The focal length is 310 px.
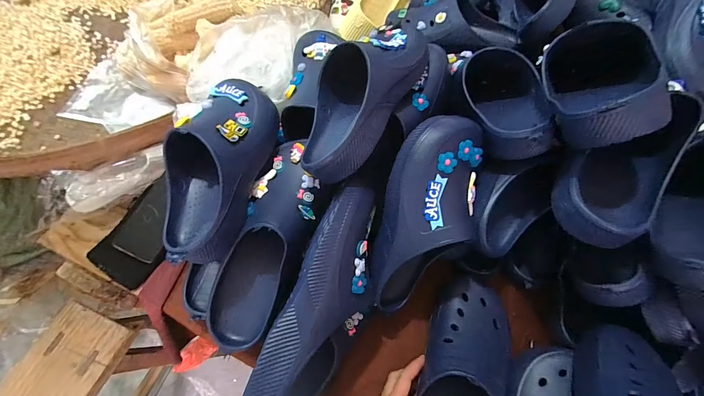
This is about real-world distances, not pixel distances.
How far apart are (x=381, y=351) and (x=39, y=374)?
2.174 ft

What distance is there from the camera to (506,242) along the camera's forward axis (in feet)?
1.427

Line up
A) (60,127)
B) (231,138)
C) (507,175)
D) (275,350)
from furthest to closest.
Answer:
1. (60,127)
2. (507,175)
3. (231,138)
4. (275,350)

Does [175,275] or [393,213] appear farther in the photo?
[175,275]

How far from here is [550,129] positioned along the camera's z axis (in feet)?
1.194

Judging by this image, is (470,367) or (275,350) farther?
(470,367)

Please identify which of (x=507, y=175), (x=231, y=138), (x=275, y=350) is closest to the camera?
(x=275, y=350)

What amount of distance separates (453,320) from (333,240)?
23.3 centimetres

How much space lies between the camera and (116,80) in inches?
28.51

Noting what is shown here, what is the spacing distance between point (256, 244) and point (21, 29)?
0.893 m

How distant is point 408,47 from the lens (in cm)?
40.5

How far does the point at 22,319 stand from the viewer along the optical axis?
3.890ft

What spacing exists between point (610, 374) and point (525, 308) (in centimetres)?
15.1

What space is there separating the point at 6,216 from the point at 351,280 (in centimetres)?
152.4

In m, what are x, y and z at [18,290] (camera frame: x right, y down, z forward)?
(-1.329, 0.367, 1.227)

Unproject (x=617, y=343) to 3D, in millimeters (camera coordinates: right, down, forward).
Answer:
(323, 177, 374)

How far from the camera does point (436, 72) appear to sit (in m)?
0.460

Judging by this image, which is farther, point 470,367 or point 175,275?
point 175,275

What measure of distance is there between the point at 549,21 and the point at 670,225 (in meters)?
0.374

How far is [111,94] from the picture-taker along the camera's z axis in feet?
2.298

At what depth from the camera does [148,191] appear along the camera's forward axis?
55.4 centimetres

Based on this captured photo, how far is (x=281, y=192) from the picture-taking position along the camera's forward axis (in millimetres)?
414

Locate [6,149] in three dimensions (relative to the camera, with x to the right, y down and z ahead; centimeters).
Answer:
(-69.8, -9.8, 62.0)
